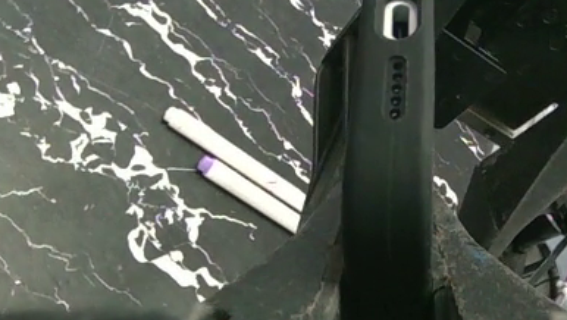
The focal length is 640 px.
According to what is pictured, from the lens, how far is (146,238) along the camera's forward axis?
398 millimetres

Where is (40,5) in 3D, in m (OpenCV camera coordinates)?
(-0.149, -0.097, 0.421)

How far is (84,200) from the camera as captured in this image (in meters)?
0.39

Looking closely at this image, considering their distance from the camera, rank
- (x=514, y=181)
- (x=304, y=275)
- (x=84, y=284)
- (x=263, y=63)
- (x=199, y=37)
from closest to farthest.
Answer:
(x=304, y=275)
(x=514, y=181)
(x=84, y=284)
(x=199, y=37)
(x=263, y=63)

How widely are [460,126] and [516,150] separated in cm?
44.7

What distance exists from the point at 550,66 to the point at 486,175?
52mm

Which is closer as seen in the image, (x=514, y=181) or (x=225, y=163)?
(x=514, y=181)

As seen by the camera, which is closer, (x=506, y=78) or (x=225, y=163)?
(x=506, y=78)

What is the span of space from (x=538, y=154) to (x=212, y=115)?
285 millimetres

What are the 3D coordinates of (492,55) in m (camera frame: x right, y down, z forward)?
(0.077, -0.039, 0.224)

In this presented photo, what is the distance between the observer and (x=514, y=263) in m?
0.60

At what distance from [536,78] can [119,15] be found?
1.033 ft

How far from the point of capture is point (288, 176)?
488 mm

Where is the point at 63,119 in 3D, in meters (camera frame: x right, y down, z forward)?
(-0.126, -0.024, 0.399)

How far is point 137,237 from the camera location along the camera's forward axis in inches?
15.55

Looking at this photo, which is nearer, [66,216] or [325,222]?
[325,222]

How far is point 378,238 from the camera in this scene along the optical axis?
0.09 m

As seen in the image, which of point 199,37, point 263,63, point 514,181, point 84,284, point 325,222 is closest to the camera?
point 325,222

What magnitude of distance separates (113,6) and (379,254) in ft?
1.34

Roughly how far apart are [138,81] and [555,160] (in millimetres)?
303

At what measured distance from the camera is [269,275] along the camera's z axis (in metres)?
0.09

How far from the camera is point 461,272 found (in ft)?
0.28

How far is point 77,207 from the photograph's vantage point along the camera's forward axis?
0.38m
